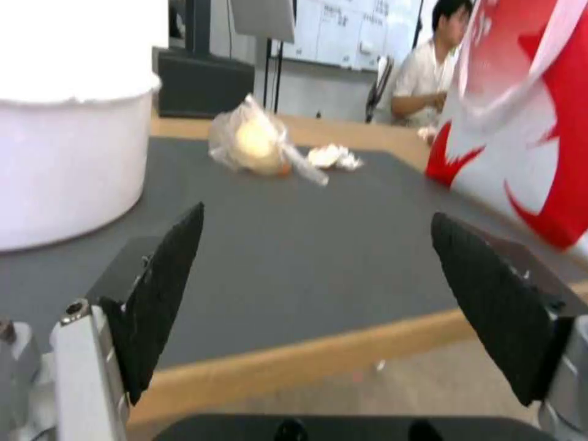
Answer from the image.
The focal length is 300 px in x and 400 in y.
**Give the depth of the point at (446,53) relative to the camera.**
Its depth is about 2077 millimetres.

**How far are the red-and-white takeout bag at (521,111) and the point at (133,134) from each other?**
Straight line: 456 millimetres.

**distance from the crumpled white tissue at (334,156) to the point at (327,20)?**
It's about 2781 millimetres.

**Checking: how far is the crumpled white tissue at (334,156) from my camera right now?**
Around 492 millimetres.

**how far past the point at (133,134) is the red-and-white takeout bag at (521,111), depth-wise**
Just about 126 millimetres.

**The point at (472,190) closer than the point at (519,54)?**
No

